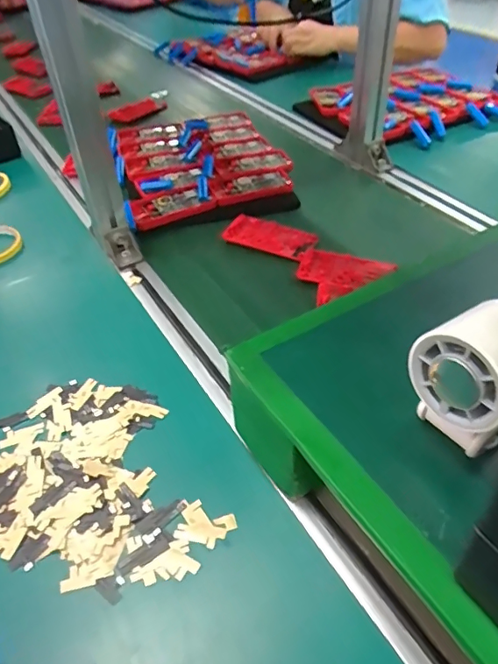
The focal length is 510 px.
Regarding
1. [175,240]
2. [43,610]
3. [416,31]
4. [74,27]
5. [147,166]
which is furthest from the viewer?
[416,31]

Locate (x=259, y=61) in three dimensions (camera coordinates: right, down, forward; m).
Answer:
(0.024, -0.587, 1.106)

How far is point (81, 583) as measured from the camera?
385mm

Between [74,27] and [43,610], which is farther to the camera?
[74,27]

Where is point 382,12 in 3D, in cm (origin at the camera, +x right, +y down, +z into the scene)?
(17.8, -42.6, 67.9)

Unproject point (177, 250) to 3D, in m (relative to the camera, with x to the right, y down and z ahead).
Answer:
(-0.092, -0.105, 0.655)

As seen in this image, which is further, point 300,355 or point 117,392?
point 117,392

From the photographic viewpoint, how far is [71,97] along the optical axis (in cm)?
51.8

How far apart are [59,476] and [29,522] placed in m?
0.043

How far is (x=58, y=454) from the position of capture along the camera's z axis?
463 millimetres

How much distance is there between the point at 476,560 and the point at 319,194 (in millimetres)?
665

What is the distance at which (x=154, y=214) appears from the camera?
701 mm

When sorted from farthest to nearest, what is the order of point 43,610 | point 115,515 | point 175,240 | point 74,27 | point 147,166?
point 147,166
point 175,240
point 74,27
point 115,515
point 43,610

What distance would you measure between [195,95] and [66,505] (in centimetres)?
93.0

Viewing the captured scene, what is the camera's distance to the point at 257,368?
390 millimetres

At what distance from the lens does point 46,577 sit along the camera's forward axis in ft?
1.274

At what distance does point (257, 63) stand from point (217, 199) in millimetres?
545

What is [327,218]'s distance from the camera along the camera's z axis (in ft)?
2.803

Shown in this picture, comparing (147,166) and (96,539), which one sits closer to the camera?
(96,539)

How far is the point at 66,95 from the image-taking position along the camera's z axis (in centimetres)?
50.7

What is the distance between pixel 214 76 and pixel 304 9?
30.2 cm

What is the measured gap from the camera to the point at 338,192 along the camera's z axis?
861 mm

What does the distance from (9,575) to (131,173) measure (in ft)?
1.909
